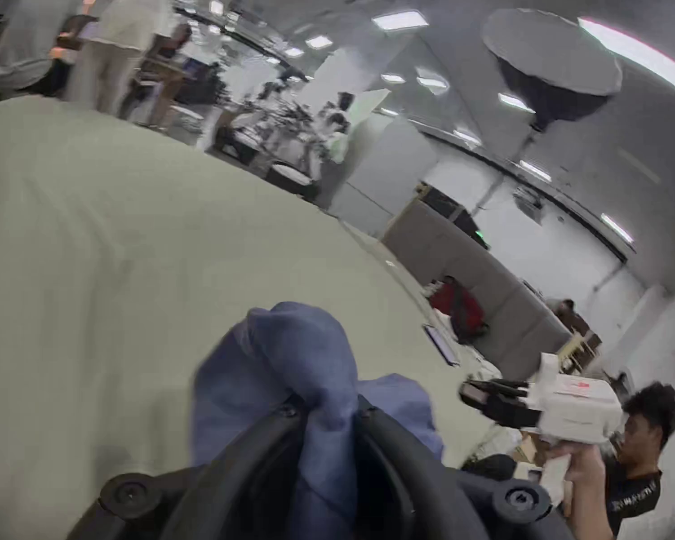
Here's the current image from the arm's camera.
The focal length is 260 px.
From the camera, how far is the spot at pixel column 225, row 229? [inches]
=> ~18.8in.
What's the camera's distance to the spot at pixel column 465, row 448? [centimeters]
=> ~37.1cm.
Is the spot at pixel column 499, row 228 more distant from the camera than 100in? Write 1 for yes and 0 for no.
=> 1
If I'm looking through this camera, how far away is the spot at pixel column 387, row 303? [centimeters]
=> ~72.0cm.
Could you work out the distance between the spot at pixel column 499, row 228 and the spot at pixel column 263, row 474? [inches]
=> ~296.1in.
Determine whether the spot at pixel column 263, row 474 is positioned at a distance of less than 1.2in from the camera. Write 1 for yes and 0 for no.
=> 0
